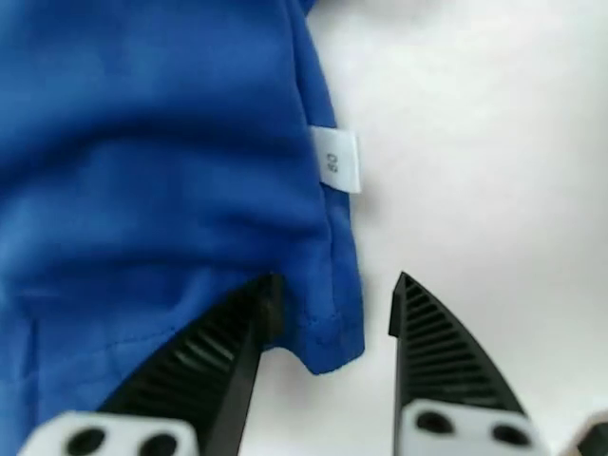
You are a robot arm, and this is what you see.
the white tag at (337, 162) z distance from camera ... 0.121 metres
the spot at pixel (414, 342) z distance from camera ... 0.099 metres
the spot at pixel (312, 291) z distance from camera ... 0.129 metres
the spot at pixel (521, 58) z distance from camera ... 0.111 metres
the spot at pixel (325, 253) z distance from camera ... 0.127 metres
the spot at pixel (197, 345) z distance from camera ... 0.099 metres
